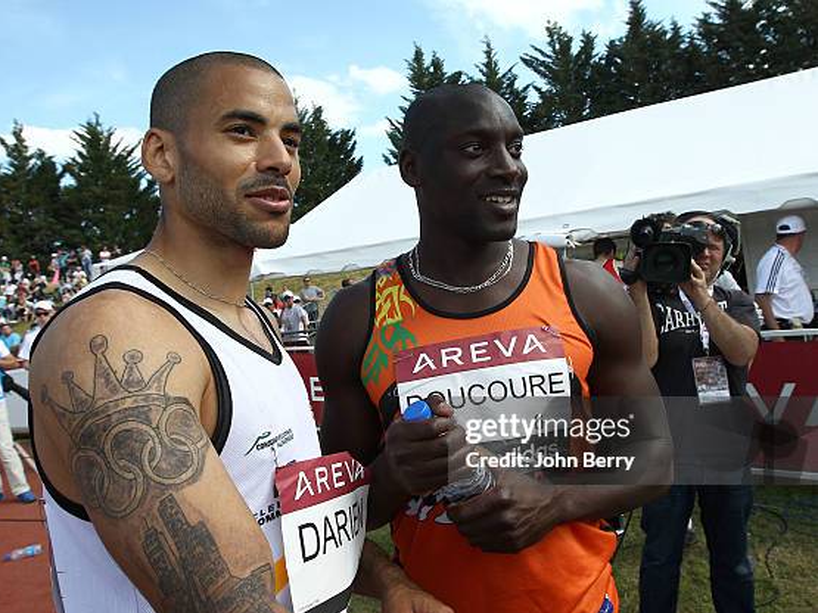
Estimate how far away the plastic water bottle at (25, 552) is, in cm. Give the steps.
Edge pixels: (2, 557), (42, 548)
Physical size ≈ 36.9 cm
Apparent size = √((42 - 2)² + (557 - 548)²) = 41 px
Focal length ≈ 620 px
Distance from the camera = focal length × physical size / apparent size = 620 × 36.9 / 41 = 558.0 cm
